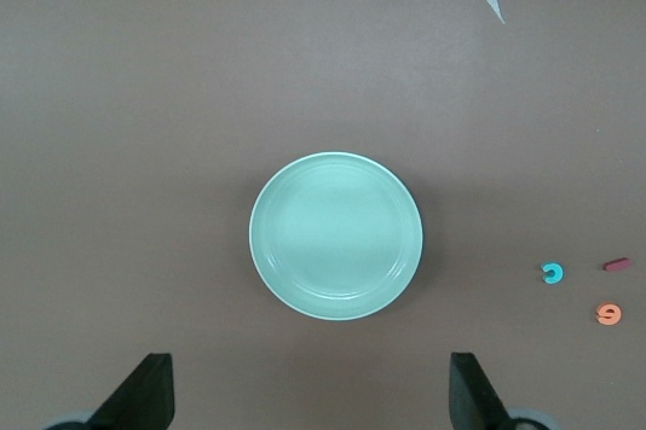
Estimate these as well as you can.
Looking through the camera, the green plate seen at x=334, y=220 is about 0.55 m away.
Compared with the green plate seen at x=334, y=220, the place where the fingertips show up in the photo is lower.
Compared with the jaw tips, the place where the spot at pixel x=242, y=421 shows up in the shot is lower.
